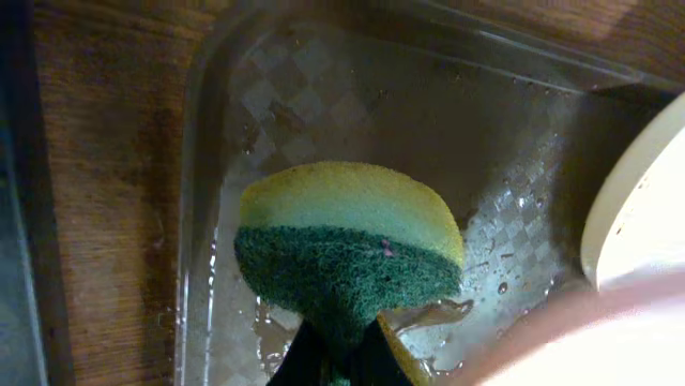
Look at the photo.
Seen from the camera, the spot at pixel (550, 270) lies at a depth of 24.9cm.
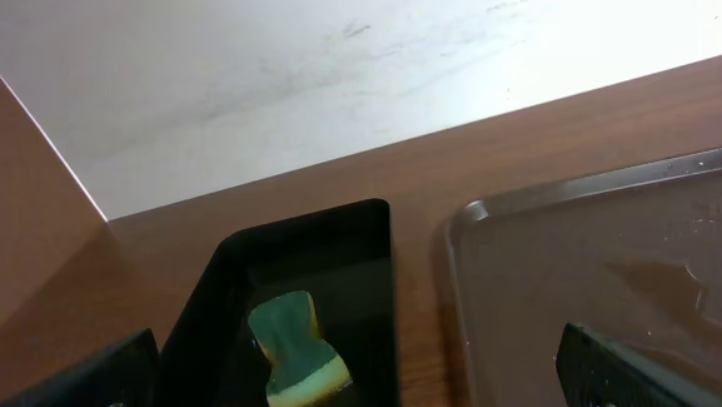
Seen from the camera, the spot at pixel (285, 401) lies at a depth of 27.5cm.
